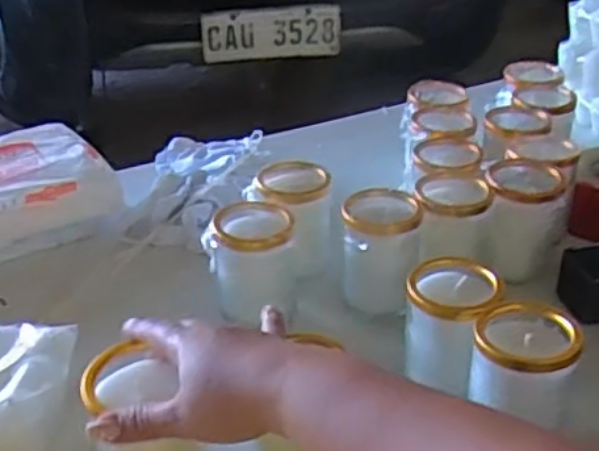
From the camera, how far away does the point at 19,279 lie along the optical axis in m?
0.712

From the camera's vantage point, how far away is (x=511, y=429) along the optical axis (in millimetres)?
320

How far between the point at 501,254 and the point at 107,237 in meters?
0.387

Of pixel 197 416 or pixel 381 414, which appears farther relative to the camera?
pixel 197 416

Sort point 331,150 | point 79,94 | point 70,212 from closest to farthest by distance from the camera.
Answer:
point 70,212
point 331,150
point 79,94

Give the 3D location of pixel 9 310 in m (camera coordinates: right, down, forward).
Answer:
(-0.253, 0.075, 0.670)

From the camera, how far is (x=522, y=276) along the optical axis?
72.2 cm

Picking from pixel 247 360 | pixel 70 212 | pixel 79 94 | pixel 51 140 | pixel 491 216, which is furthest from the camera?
pixel 79 94

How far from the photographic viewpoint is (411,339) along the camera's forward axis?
1.862 feet

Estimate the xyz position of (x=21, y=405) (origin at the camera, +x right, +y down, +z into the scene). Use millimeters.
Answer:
(-190, 123, 520)

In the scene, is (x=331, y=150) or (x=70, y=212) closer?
(x=70, y=212)

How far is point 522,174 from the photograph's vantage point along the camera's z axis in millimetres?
738

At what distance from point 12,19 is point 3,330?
4.284ft

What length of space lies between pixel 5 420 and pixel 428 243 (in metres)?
0.366

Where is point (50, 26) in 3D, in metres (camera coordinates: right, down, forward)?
(-0.522, -0.415, 1.637)

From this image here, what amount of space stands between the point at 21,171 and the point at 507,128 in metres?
0.500

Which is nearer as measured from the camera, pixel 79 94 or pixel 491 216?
pixel 491 216

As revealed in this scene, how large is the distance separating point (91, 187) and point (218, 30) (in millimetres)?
1638

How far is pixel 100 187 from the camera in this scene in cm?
77.0

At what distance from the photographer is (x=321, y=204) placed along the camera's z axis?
0.692 meters

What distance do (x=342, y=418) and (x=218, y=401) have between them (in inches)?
2.94

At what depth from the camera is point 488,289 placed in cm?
56.5

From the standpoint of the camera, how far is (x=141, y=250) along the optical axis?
2.546 feet
